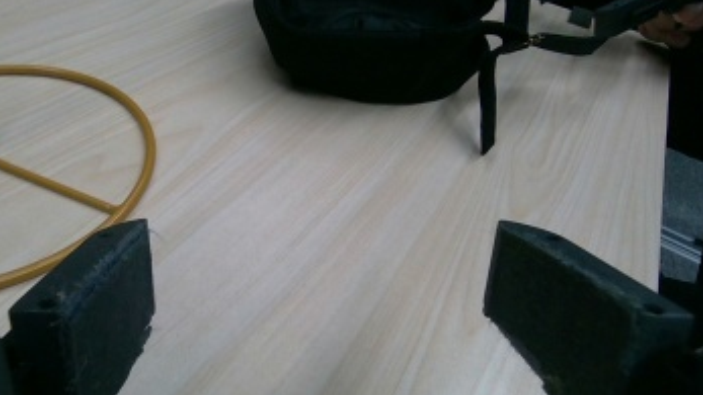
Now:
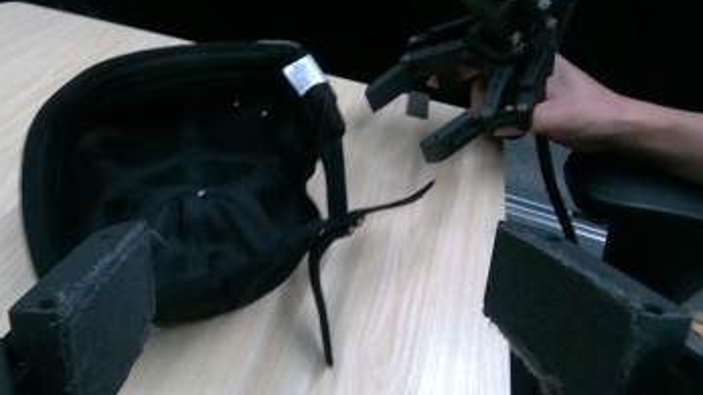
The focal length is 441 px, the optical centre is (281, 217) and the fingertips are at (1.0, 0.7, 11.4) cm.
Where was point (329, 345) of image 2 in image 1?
[488, 136]
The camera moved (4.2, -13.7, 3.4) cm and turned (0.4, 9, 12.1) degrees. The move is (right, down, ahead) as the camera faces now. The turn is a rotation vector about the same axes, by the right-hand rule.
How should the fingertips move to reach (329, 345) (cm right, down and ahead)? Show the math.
In image 1: (488, 136)
Lens distortion: small
With the camera's turn undone = (488, 136) rotated by (-0.4, -9, -12.1) degrees = (389, 111)
Disparity in y = 111 - 345 = -234 px
Pixels from centre = 111 - 217 = -106 px
Depth = (focal length * move down - pixels from centre * move ahead) / disparity = (441 * (-13.7) - (-106) * 3.4) / (-234) = (-6041.7 - (-360.4)) / (-234) = -5681.3 / (-234) = 24.3 cm
Right of the camera = (x - centre x) * depth / focal length = (329 - 281) * 24.3 / 441 = 2.6 cm
Down from the camera = (y - centre y) * depth / focal length = (345 - 217) * 24.3 / 441 = 7.1 cm
Offset = (right, down, depth) - fingertips = (2.6, 7.1, 24.3) - (1.0, 0.7, 11.4) = (1.6, 6.4, 12.9) cm
Would closing now pinch that exact spot? no
